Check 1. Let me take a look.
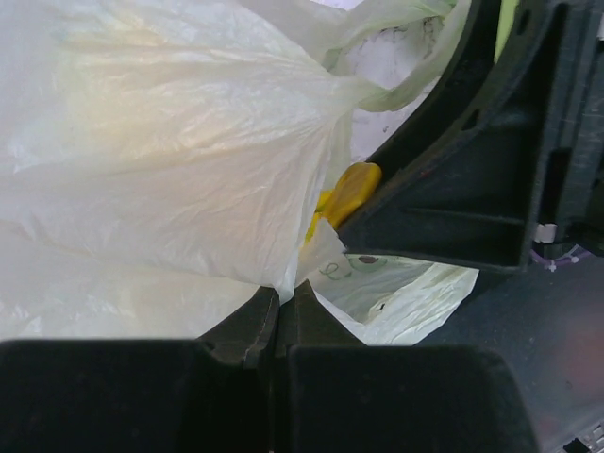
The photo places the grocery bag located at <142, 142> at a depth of 28 cm.
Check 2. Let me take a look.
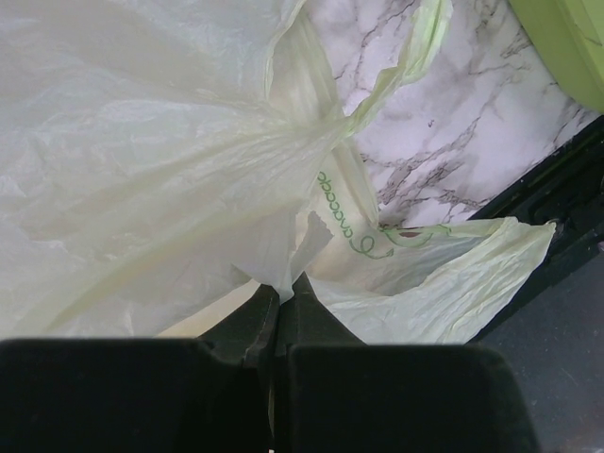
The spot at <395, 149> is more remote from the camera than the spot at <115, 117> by 7 cm.
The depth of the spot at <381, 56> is 29 cm.
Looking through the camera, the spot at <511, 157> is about 35 cm away.
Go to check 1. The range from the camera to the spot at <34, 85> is 27 cm.
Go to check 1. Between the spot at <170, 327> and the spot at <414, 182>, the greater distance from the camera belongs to the spot at <170, 327>.
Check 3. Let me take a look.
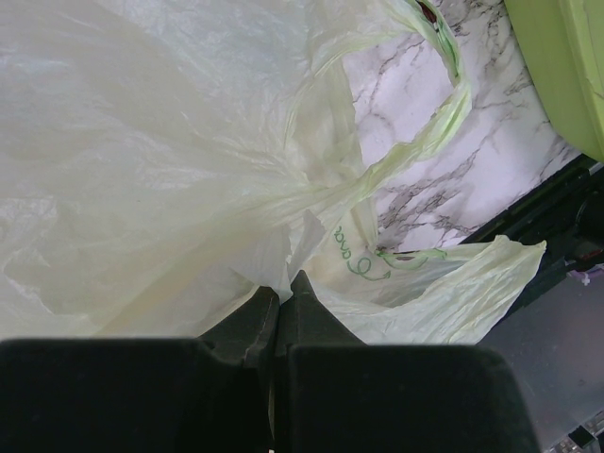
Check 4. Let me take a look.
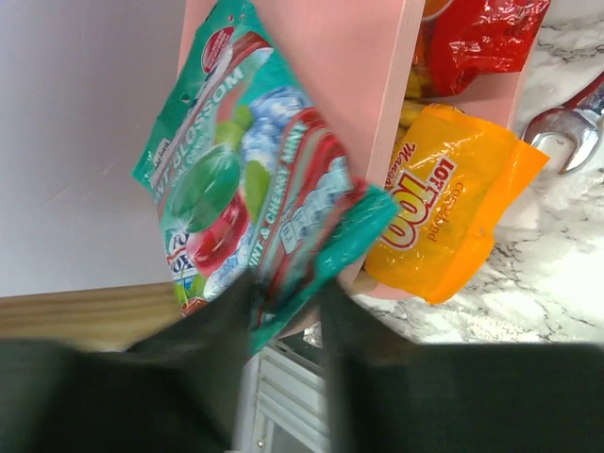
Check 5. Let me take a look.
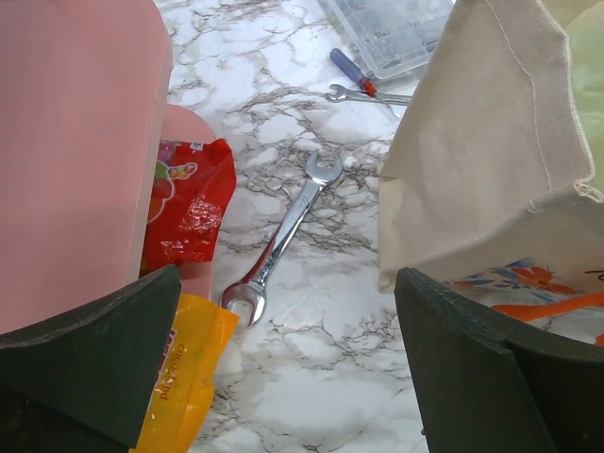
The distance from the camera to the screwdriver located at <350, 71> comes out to 48 cm.
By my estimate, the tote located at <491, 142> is 21 cm from the camera.
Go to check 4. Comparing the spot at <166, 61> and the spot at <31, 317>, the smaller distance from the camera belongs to the spot at <31, 317>.
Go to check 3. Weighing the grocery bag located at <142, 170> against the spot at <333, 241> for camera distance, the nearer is the grocery bag located at <142, 170>.
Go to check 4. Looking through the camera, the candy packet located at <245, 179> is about 16 cm away.
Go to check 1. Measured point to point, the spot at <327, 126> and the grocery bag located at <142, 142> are 14 cm apart.
